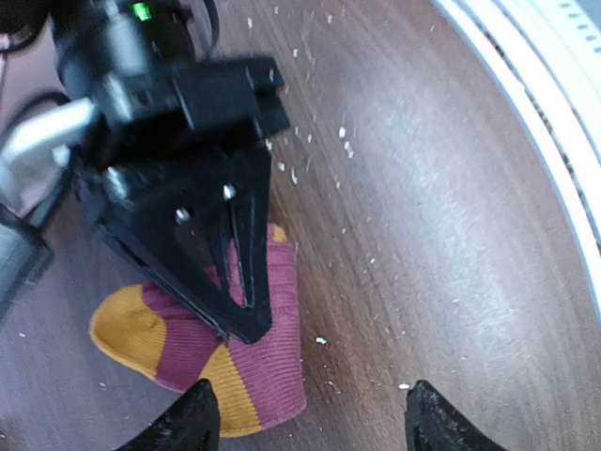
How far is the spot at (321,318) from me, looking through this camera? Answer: That's 157mm.
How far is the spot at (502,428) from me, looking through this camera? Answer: That's 134mm.
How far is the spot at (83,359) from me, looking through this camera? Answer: That's 178mm.
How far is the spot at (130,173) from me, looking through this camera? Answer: That's 82mm.
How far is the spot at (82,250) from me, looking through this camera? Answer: That's 186mm.
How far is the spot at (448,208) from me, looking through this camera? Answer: That's 153mm.
